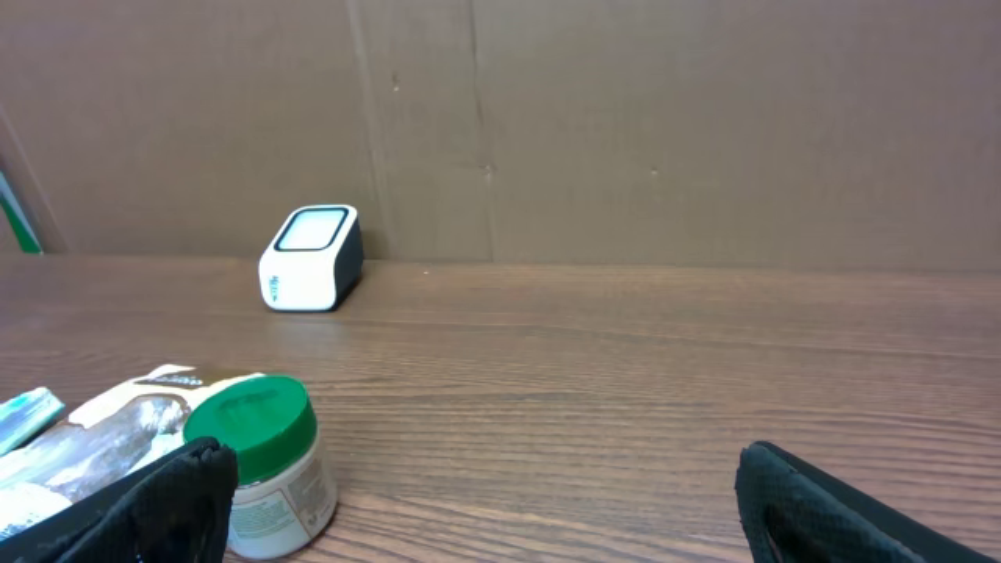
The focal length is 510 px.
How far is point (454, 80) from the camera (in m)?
0.576
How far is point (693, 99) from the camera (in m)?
0.524
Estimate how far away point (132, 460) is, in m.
0.339
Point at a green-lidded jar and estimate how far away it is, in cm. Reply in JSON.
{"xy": [258, 416], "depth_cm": 27.5}
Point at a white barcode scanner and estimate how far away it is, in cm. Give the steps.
Location: (310, 260)
Endpoints: (261, 258), (362, 258)
Size in the image = 362 - 261 = 101 px
True size: about 11.1 cm
Distance from the camera = focal length * true size / size in the image = 510 * 11.1 / 101 = 56.0 cm
